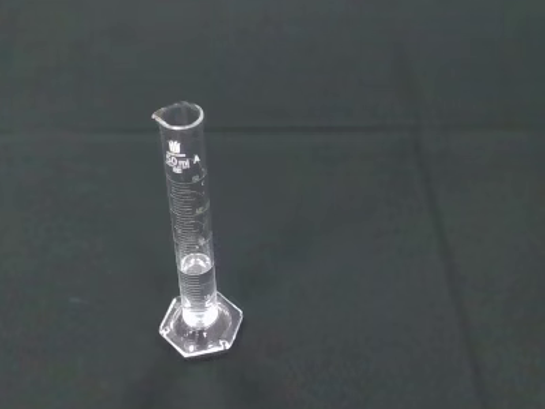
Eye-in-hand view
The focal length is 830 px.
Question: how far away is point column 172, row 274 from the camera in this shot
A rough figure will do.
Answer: 669 mm

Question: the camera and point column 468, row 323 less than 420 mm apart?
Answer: No

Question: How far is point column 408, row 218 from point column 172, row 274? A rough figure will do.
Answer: 206 mm

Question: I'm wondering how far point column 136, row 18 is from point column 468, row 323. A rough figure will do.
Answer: 539 mm

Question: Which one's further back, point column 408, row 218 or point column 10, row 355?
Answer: Point column 408, row 218

